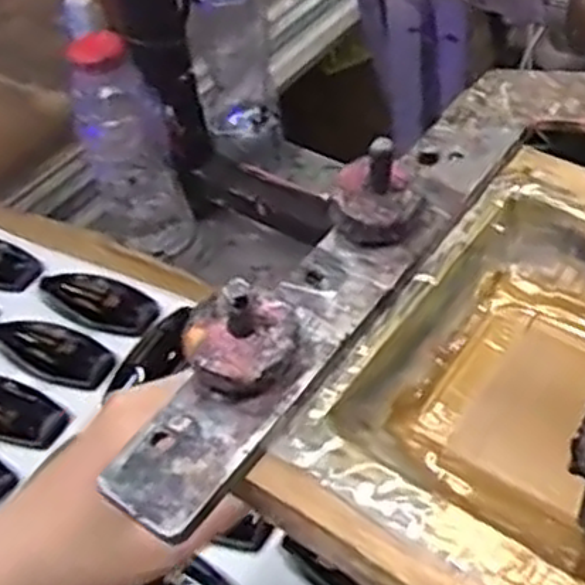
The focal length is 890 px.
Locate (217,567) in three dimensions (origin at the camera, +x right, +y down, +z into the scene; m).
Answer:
(-0.042, 0.159, 0.553)

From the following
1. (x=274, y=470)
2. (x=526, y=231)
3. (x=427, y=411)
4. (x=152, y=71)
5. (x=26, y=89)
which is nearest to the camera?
(x=274, y=470)

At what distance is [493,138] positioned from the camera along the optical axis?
12.67 inches

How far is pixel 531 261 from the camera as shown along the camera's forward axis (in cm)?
31.1

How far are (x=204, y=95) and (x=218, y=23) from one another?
66 mm

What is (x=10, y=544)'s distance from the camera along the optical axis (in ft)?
1.127

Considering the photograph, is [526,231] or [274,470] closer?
[274,470]

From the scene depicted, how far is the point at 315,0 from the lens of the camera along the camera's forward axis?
1102 mm

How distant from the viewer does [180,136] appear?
74.8cm

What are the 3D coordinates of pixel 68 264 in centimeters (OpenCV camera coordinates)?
(-18.1, -2.5, 75.3)

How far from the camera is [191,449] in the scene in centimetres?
25.6

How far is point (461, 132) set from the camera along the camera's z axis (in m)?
0.327

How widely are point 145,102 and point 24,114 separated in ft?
1.270

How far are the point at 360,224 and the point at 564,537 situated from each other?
0.111 m

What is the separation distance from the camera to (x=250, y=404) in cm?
26.2

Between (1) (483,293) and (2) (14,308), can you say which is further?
(2) (14,308)

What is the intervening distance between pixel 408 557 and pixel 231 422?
2.41 inches

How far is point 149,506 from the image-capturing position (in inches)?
9.73

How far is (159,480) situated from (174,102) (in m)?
0.516

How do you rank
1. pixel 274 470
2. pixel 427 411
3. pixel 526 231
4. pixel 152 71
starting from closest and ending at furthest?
pixel 274 470 < pixel 427 411 < pixel 526 231 < pixel 152 71

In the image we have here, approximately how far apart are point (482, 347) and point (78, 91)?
0.464 meters

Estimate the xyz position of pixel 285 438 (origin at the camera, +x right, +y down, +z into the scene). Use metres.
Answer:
(-0.001, 0.040, 0.260)

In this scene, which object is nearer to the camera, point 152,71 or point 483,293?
point 483,293
